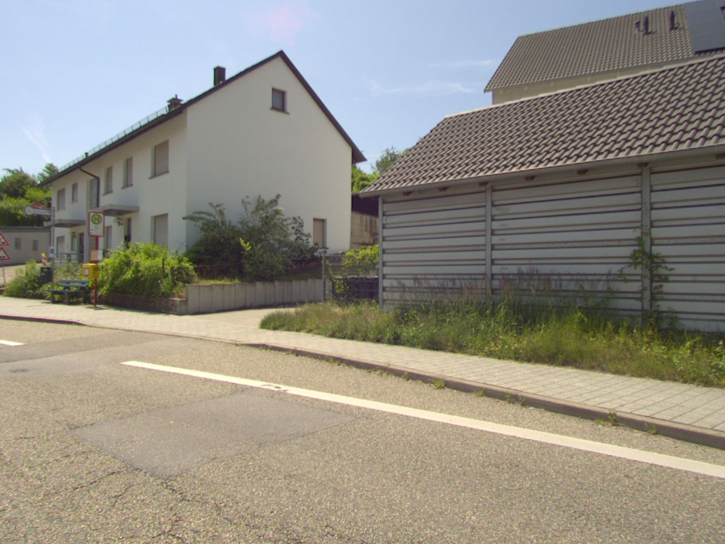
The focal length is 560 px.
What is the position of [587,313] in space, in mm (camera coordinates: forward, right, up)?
(7996, 3166, -569)

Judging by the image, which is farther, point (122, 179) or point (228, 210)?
point (122, 179)

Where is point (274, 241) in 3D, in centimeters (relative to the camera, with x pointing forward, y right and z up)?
(2064, -330, 112)

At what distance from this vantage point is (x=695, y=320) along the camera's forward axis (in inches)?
301

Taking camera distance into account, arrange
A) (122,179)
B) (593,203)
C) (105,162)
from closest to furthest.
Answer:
(593,203) < (122,179) < (105,162)

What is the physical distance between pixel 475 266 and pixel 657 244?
114 inches

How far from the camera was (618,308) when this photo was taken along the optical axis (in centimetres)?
825

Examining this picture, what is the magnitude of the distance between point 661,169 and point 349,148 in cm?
1863

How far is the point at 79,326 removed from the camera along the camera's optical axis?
43.4 ft

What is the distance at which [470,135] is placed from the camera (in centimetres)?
1132

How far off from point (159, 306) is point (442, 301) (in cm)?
874

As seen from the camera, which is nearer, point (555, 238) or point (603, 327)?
point (603, 327)

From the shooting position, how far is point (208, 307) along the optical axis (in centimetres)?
1556

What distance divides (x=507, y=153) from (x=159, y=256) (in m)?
11.1

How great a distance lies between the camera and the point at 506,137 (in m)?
10.4

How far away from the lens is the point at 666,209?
7.86 m

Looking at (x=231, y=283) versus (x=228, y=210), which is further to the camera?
(x=228, y=210)

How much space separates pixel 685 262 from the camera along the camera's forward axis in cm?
773

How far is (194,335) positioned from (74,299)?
9.25 meters

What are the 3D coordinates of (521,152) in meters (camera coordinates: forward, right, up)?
(9.48, 2.68, 1.97)

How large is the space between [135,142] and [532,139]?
18.4 m

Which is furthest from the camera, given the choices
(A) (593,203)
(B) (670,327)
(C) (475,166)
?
(C) (475,166)

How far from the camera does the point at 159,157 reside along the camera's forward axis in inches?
847
